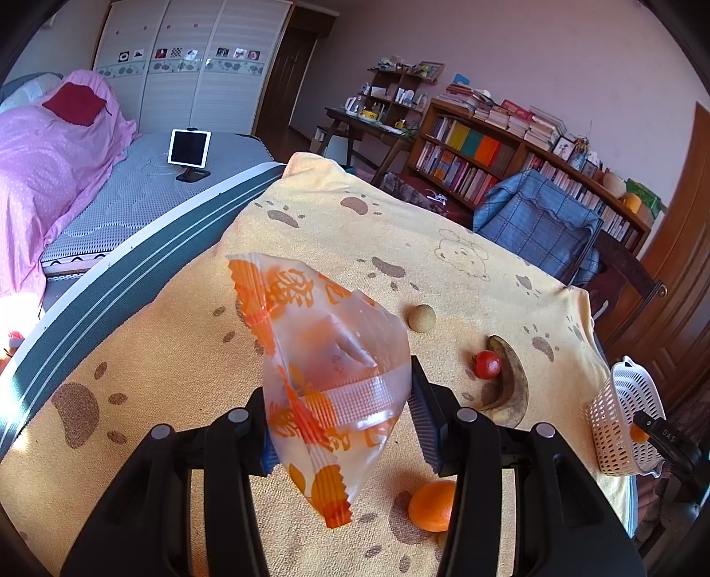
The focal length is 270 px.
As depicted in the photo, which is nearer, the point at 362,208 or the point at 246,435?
the point at 246,435

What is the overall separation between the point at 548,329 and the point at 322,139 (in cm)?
312.6

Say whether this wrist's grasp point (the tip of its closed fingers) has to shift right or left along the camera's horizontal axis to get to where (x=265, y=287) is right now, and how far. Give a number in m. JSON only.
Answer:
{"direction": "left", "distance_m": 0.029}

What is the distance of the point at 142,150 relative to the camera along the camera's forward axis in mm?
1196

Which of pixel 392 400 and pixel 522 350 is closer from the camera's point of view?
pixel 392 400

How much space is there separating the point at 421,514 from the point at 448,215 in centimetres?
138.9

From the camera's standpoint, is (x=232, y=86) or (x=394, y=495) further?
(x=232, y=86)

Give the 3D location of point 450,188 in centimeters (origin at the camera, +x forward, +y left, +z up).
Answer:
(164.9, -65.3, 69.6)

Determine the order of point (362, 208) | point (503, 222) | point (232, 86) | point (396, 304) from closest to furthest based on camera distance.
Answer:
point (396, 304) < point (362, 208) < point (503, 222) < point (232, 86)

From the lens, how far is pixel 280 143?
3363 millimetres

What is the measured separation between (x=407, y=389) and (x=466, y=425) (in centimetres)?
2.7

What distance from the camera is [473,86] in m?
1.457

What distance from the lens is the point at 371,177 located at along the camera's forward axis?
2.079 metres

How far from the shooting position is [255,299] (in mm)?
88

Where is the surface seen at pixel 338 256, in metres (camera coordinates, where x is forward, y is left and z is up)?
(0.298, 0.015, 0.040)

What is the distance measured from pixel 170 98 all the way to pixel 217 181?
2.530 meters

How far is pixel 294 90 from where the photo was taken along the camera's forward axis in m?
4.215

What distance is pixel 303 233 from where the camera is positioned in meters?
0.315

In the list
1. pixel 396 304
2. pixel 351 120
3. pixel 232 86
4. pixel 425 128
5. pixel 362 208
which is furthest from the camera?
pixel 232 86

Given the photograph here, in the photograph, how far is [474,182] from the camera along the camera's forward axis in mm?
1506

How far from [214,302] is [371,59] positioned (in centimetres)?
366.6

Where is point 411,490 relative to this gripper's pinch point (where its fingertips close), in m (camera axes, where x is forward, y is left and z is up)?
(0.017, -0.040, -0.100)

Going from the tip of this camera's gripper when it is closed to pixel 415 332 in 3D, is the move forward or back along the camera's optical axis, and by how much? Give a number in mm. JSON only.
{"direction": "forward", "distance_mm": 126}

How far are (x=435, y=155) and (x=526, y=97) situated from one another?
2.688 feet

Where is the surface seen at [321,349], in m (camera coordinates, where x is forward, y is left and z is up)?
(0.083, 0.010, -0.017)

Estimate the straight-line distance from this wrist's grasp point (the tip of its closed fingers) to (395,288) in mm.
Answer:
166

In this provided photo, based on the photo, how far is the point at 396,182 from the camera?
5.184 feet
